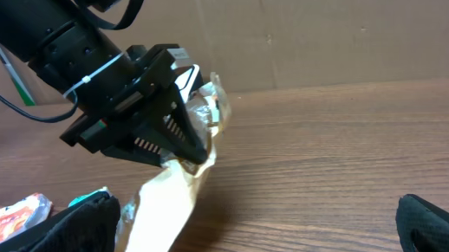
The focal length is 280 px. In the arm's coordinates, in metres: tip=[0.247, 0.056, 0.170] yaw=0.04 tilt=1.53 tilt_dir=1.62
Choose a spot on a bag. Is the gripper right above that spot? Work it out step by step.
Bag: at (165, 202)
Where the gripper would land: below the image
Error right in the image ≈ -0.100 m
Error up in the image ≈ 0.103 m
Image right, in the arm's axes = (cos(yaw), sin(yaw)) = (cos(0.04), sin(0.04)) = (0.999, 0.040)
Image up, in the arm's axes = (-sin(yaw), cos(yaw)) = (-0.040, 0.999)
Move = error right × image right + error up × image up = -0.100 × (0.999, 0.040) + 0.103 × (-0.040, 0.999) = (-0.104, 0.099) m
New position = tip + move = (0.247, 0.056) + (-0.104, 0.099) = (0.143, 0.155) m
Length of the move = √((-0.104)² + 0.099²) = 0.144 m
Lined up (within 0.02 m)? 0.144 ≥ 0.02, so no
